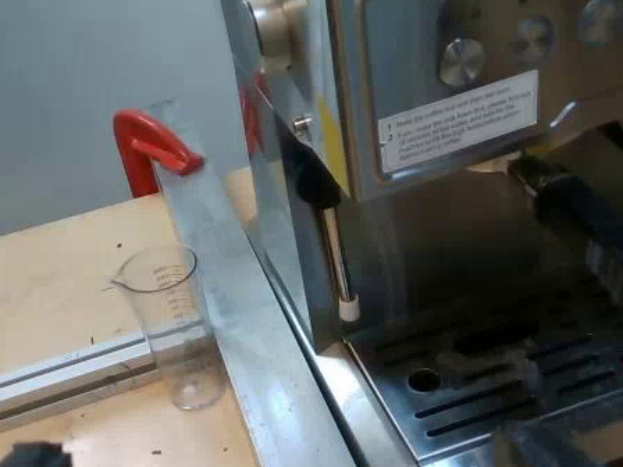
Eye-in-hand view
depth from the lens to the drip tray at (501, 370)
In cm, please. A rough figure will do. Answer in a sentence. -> The camera sees the drip tray at (501, 370) at a depth of 50 cm.
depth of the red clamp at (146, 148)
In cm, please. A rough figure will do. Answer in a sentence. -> The red clamp at (146, 148) has a depth from the camera of 81 cm.
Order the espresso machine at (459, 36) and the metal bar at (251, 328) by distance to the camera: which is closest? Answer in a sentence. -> In this photo, of the espresso machine at (459, 36) and the metal bar at (251, 328), the one closer to the camera is the espresso machine.
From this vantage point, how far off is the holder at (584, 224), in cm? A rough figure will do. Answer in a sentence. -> In this image, the depth of the holder at (584, 224) is roughly 36 cm.
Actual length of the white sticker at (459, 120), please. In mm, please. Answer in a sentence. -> A ruler laid along the white sticker at (459, 120) would read about 69 mm.
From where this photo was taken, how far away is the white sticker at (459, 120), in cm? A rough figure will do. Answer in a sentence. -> In this image, the depth of the white sticker at (459, 120) is roughly 35 cm.
